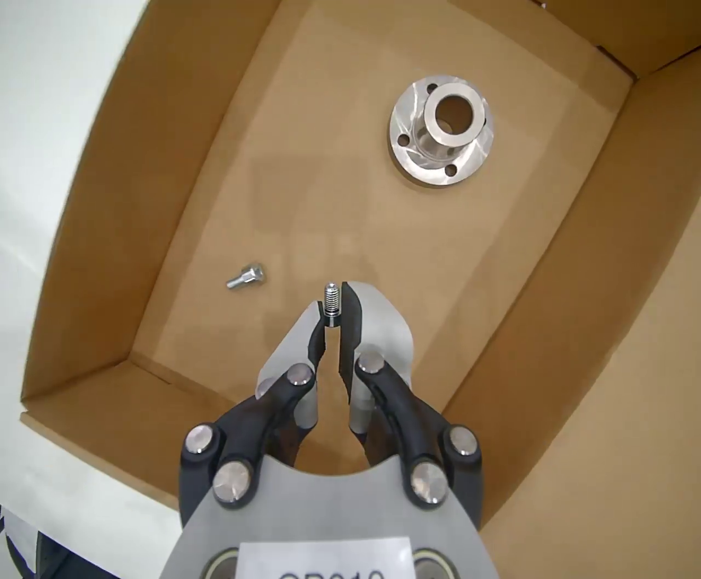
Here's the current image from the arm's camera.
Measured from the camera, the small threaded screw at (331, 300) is 118 millimeters away.
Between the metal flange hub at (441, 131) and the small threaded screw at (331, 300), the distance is 94 millimeters.
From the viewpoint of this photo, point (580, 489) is 93 millimeters away.
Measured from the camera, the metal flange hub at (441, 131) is 121 millimeters away.
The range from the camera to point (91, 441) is 119 millimeters.
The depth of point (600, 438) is 91 millimeters.
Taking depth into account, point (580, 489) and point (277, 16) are 261 millimeters apart.
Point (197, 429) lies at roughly 68 millimeters from the camera.
